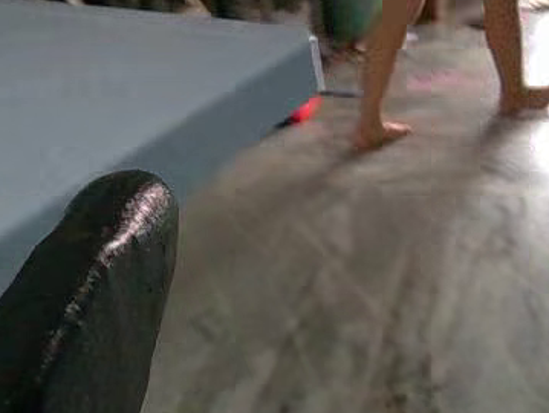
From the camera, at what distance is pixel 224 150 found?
0.384 meters

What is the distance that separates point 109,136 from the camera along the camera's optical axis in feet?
1.090

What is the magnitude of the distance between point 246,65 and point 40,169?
0.150 metres

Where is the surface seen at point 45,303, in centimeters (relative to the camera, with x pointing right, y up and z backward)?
(-2.4, -1.0, -6.8)

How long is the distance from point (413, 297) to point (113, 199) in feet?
3.998

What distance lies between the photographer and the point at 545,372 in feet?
3.470

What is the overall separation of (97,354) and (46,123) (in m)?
0.308

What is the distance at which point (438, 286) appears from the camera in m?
1.269

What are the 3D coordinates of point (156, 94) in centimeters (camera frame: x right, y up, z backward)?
(-6.9, 6.7, -37.4)

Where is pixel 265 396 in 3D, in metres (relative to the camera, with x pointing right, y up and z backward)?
(-0.013, -0.331, -1.108)

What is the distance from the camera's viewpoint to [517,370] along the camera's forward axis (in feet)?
3.498

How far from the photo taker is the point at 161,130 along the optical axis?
1.117ft

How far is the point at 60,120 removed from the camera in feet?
1.172

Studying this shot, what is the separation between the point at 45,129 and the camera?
13.71 inches

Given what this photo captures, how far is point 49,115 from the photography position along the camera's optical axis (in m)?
0.363
